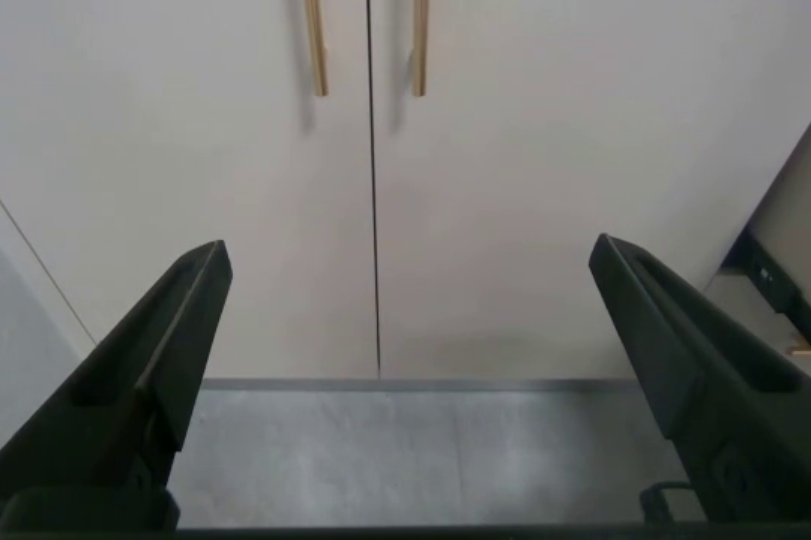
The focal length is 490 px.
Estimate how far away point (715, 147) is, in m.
0.411
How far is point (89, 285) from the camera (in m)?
0.510
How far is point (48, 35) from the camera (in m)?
0.340
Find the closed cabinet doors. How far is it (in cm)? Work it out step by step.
Pixel: (499, 195)
Edges: (377, 189), (766, 189)
Span in pixels = 766 - 377 = 389 px
True span ~ 35.7 cm
Depth = focal length * true span / span in pixels = 490 * 35.7 / 389 = 45.0 cm
